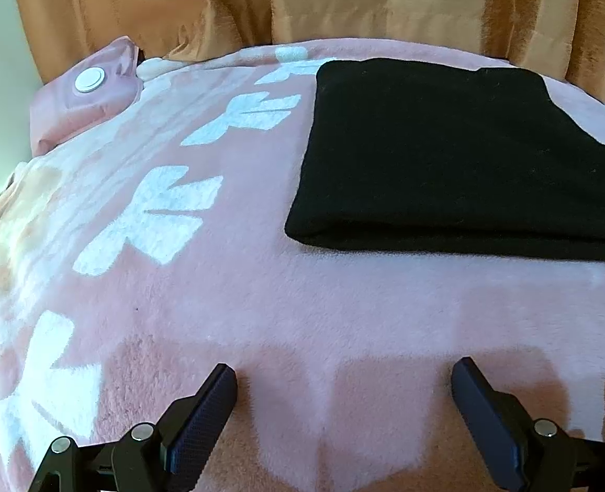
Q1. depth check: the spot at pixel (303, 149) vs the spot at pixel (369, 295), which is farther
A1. spot at pixel (303, 149)

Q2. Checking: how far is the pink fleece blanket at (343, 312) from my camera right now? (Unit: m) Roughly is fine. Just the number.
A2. 0.13

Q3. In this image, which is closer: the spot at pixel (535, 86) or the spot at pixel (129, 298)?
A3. spot at pixel (129, 298)

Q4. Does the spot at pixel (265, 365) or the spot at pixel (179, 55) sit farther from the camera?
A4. spot at pixel (179, 55)

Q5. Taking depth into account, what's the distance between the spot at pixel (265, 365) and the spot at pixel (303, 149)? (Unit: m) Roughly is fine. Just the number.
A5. 0.16

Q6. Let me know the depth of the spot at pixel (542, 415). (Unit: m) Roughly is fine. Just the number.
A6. 0.08

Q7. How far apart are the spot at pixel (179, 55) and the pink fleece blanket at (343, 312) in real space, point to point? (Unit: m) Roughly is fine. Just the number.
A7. 0.47

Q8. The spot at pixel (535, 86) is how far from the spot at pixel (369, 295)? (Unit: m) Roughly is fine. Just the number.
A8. 0.24

